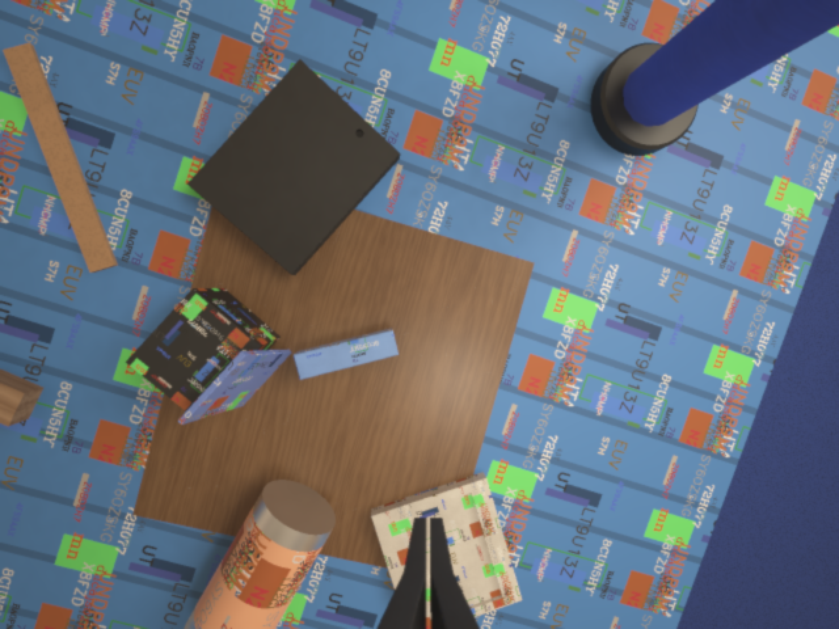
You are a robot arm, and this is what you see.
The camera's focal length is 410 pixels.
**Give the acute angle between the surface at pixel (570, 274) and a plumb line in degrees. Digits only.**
90

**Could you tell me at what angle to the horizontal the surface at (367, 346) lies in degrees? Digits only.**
0

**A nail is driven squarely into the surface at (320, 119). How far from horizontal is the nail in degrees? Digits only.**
90

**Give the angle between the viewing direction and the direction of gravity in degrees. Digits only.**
6

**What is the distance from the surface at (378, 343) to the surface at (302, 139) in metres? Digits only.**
0.178

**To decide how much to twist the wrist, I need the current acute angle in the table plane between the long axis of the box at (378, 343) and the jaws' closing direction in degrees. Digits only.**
13

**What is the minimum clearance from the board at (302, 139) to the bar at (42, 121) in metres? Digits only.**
0.081

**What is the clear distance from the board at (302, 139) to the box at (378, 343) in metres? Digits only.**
0.064

